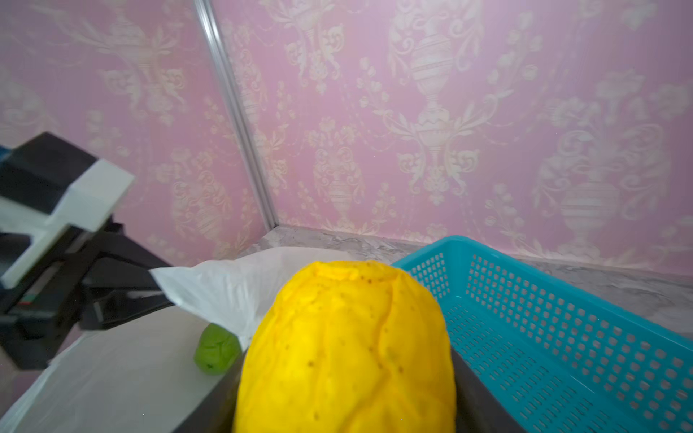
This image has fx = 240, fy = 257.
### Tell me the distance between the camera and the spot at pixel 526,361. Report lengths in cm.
34

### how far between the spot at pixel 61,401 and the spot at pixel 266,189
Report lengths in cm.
63

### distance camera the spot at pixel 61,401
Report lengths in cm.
42

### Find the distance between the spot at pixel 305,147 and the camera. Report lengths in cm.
73

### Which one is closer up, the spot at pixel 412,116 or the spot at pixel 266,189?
spot at pixel 412,116

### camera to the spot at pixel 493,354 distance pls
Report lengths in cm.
36

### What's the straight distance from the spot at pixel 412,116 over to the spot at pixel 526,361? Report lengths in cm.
46

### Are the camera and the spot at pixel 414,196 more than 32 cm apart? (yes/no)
Yes.

